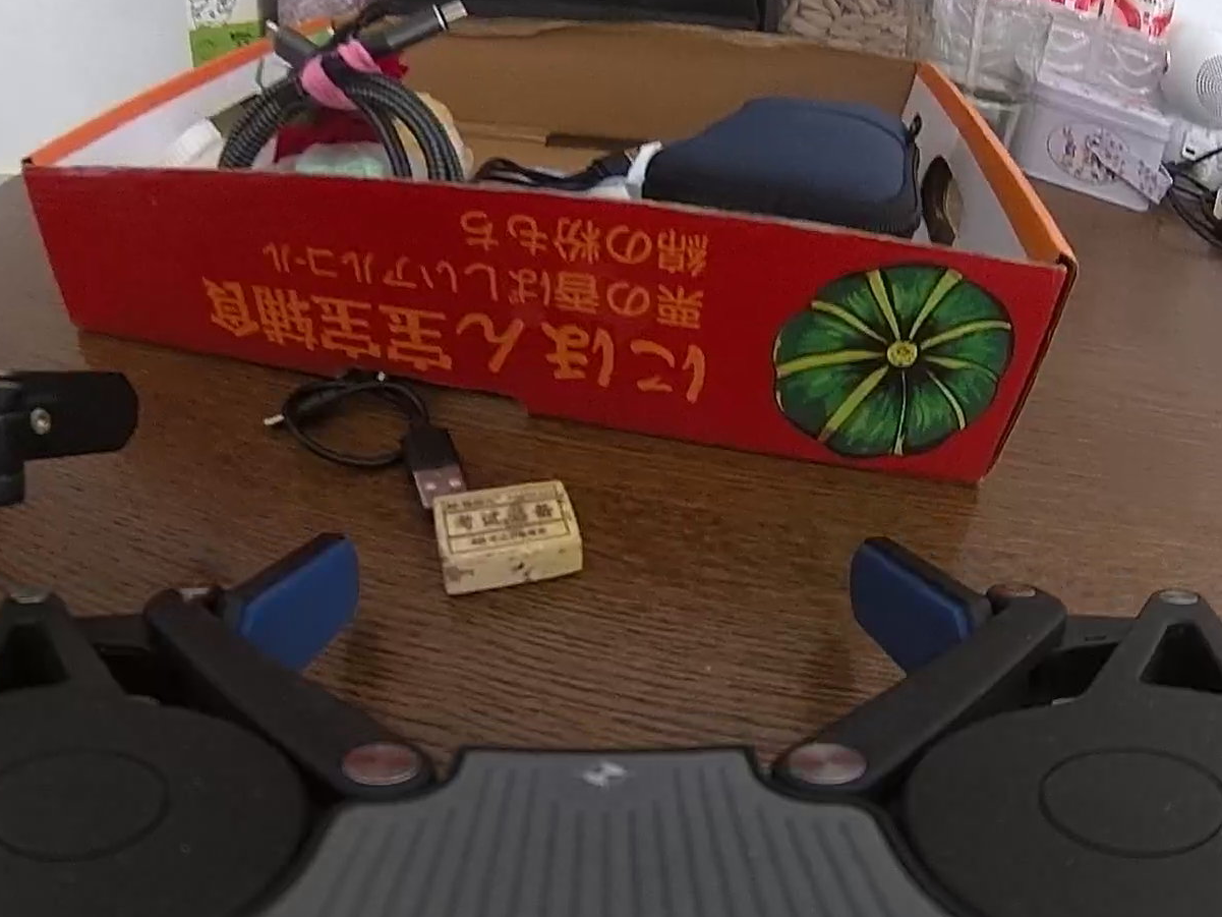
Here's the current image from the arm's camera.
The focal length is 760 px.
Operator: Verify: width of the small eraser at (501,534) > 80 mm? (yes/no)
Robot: No.
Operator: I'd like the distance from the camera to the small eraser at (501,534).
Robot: Looks like 16.3 cm.
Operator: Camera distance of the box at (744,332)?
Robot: Roughly 18.0 cm from the viewpoint.
